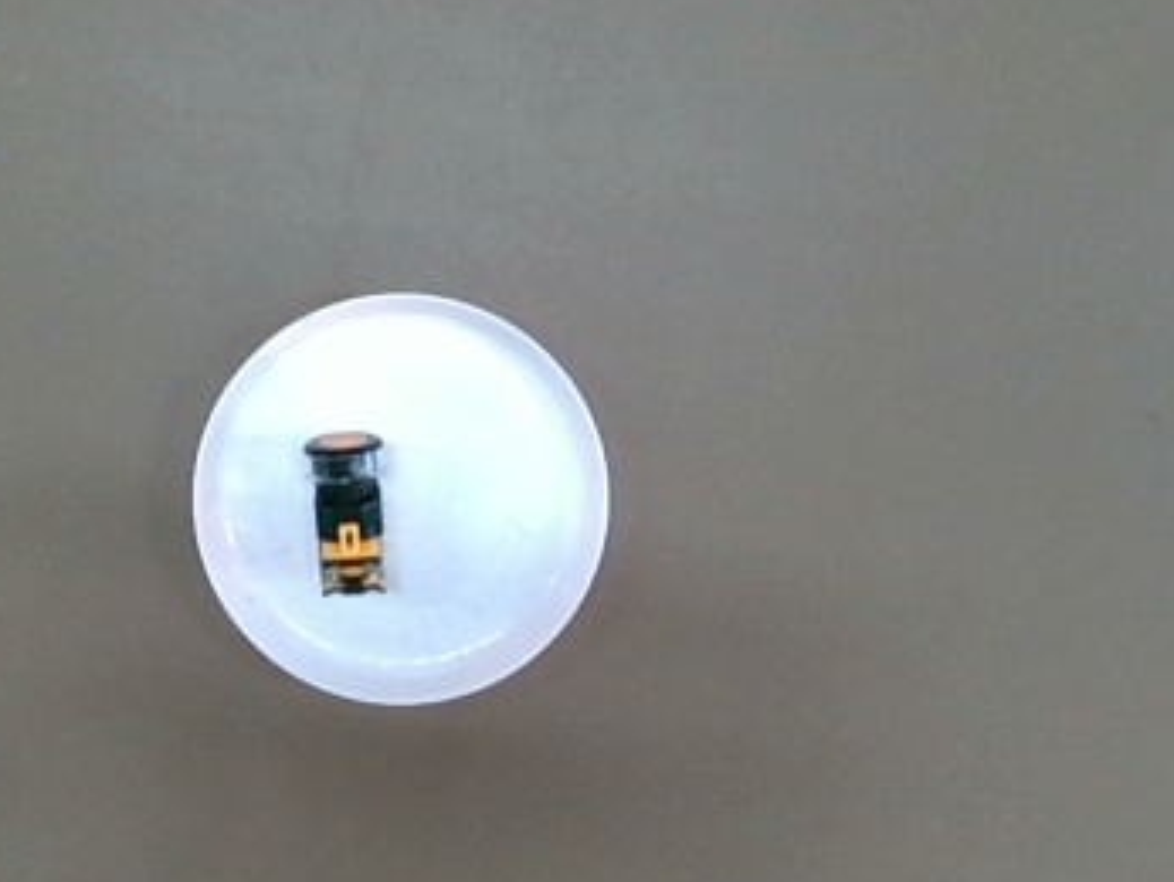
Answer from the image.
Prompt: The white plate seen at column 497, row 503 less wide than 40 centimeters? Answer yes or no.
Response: Yes.

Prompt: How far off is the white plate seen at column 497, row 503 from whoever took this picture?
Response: 60.2 centimeters.

